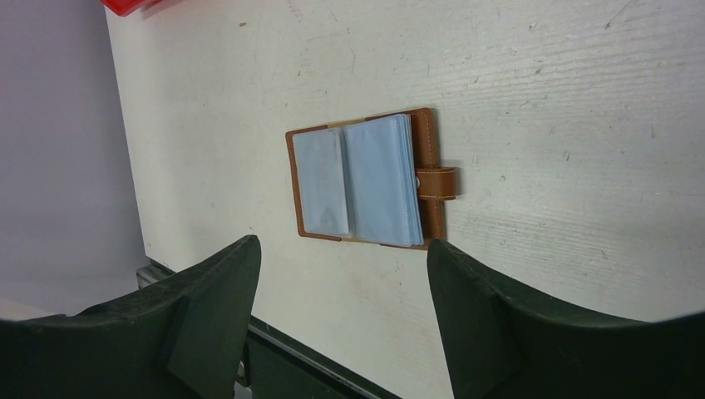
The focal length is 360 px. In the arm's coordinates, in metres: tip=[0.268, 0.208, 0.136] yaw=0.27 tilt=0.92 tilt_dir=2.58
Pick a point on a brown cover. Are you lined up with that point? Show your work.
Brown cover: pixel (436, 178)
Going straight down, the gripper lands at: (471, 191)
Error right in the image ≈ -0.018 m
Error up in the image ≈ 0.009 m
Image right, in the arm's axes = (cos(yaw), sin(yaw)) = (cos(0.27), sin(0.27)) = (0.964, 0.267)
Image up, in the arm's axes = (-sin(yaw), cos(yaw)) = (-0.267, 0.964)
Move = error right × image right + error up × image up = -0.018 × (0.964, 0.267) + 0.009 × (-0.267, 0.964) = (-0.020, 0.004) m
New position = tip + move = (0.268, 0.208) + (-0.020, 0.004) = (0.248, 0.212) m
Length of the move = √((-0.020)² + 0.004²) = 0.02040 m
Lined up (within 0.02 m)? 0.02040 ≥ 0.02, so no
